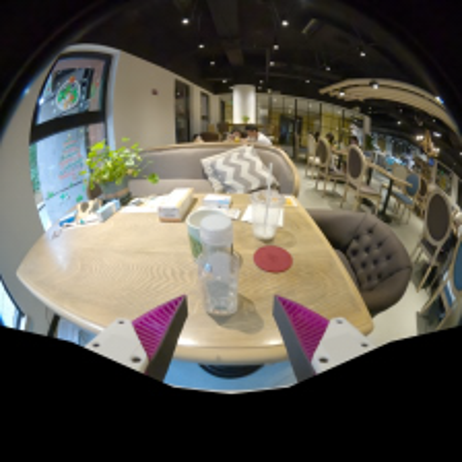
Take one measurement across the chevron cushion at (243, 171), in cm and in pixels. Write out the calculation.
Real size ≈ 42.2 cm
Opposite edges: (212, 182), (263, 165)
Apparent size = √((263 - 212)² + (182 - 165)²) = 54 px
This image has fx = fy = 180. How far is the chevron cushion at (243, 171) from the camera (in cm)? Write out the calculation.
Distance from the camera = focal length × real size / apparent size = 180 × 42.2 / 54 = 140.7 cm
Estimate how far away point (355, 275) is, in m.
0.682
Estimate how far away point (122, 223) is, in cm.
53.5
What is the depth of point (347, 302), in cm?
27.9
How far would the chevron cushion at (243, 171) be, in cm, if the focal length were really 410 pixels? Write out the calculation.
Distance from the camera = focal length × real size / apparent size = 410 × 42.2 / 54 = 320.4 cm
